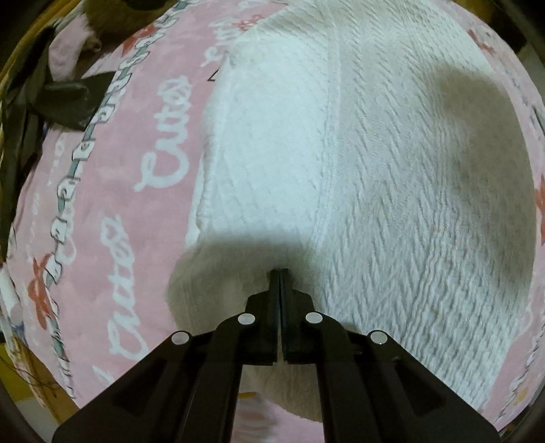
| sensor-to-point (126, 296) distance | 18.1 cm |
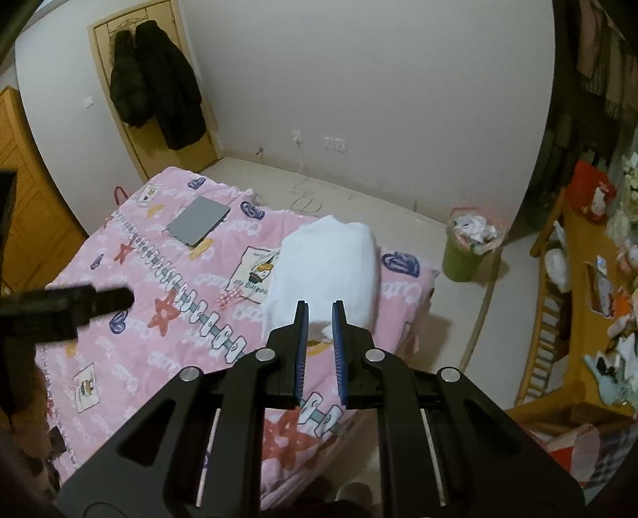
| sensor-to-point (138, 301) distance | 66.9 cm |
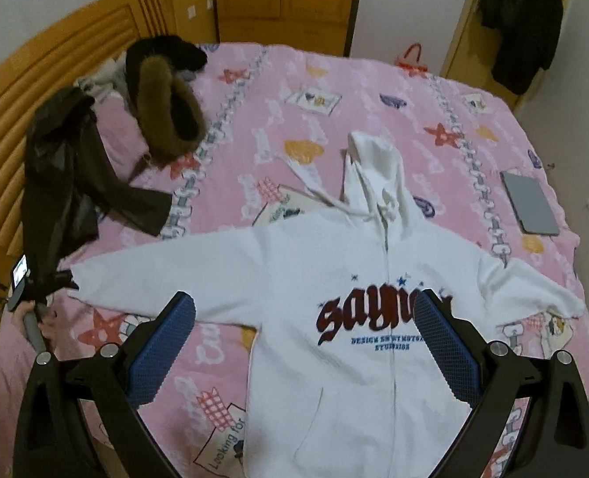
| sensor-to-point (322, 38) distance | 151.4 cm |
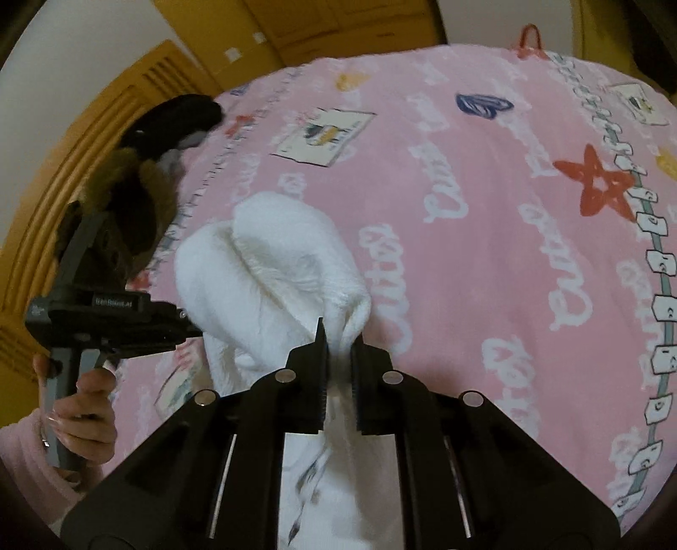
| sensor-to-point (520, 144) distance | 29.6 cm |
